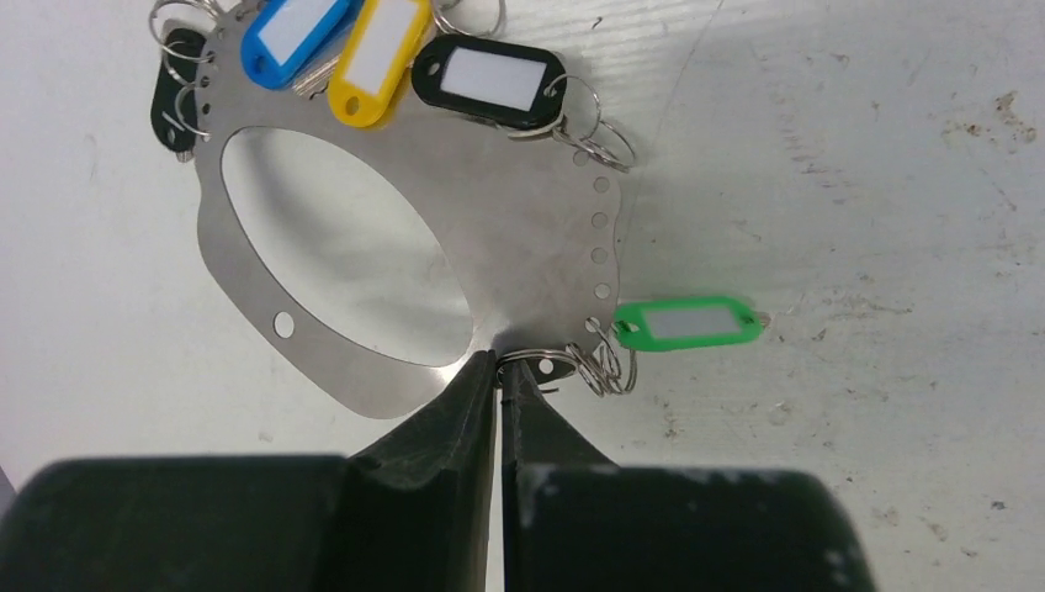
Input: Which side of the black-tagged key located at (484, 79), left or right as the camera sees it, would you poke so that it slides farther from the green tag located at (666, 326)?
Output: right
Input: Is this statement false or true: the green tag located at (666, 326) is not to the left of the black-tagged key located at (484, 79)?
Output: true
